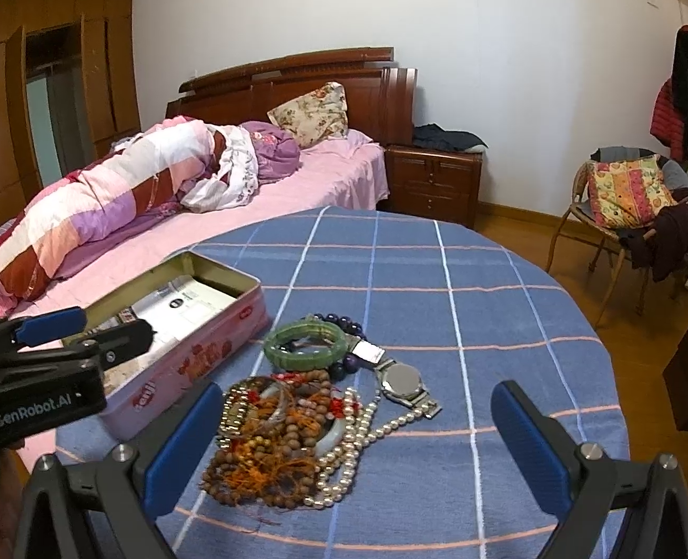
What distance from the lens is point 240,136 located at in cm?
120.3

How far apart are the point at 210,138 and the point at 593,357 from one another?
1.299 meters

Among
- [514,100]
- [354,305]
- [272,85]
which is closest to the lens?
[354,305]

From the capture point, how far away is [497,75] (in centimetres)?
151.2

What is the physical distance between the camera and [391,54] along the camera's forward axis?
156.9cm

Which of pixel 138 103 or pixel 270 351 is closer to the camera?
pixel 270 351

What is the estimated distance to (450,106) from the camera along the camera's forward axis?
1733 millimetres

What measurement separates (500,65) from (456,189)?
2.945ft

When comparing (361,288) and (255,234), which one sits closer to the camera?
(361,288)

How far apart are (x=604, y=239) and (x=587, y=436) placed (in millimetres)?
1612

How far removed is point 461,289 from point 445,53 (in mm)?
1903

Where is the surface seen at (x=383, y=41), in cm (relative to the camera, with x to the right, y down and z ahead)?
(23.6, -150.7, 162.1)

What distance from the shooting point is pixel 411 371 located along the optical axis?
0.253 m

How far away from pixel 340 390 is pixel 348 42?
2.178 meters

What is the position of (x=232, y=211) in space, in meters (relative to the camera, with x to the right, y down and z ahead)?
(-0.368, -0.224, 1.005)

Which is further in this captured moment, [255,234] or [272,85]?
[272,85]

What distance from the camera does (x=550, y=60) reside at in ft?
4.301

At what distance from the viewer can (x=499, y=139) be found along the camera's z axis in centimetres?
173.1

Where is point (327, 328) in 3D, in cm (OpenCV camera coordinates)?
(-1.4, 4.3, 28.2)

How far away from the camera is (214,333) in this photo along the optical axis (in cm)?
26.3

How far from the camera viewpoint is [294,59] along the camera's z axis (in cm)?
173.7

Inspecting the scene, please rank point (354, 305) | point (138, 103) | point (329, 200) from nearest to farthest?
point (354, 305), point (329, 200), point (138, 103)

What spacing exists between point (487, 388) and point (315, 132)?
165.4 centimetres
